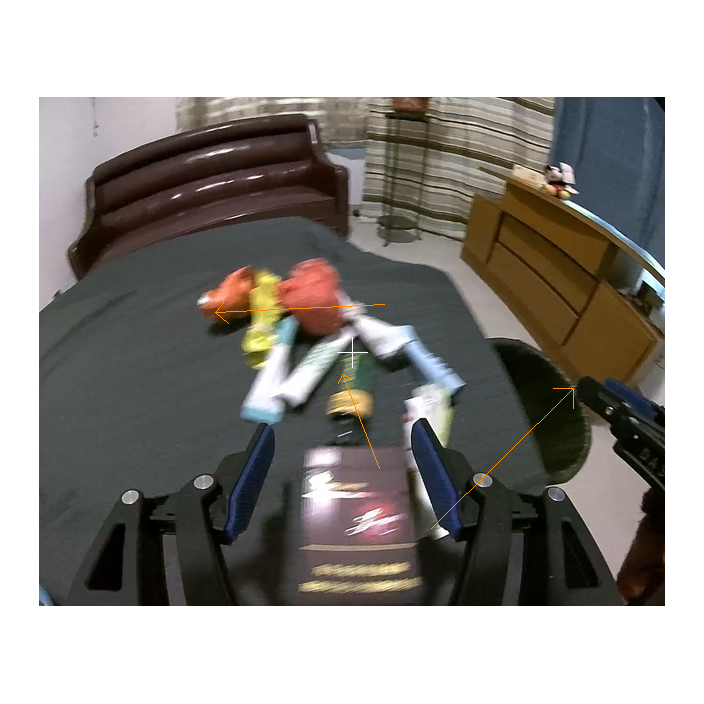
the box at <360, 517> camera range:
0.099 meters.
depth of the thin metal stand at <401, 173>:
1.663 meters.
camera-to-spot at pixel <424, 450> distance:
0.096 meters.
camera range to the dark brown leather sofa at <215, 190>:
1.475 meters.
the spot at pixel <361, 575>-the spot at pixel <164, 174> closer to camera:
The spot at pixel <361, 575>.
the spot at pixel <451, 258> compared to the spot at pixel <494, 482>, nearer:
The spot at pixel <494, 482>.
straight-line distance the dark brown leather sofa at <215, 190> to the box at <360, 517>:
2.057 meters.
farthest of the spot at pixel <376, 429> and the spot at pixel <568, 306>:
The spot at pixel <568, 306>.
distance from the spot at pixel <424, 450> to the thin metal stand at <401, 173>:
2.094 meters.
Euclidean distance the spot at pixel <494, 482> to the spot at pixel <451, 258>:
1.855 meters.
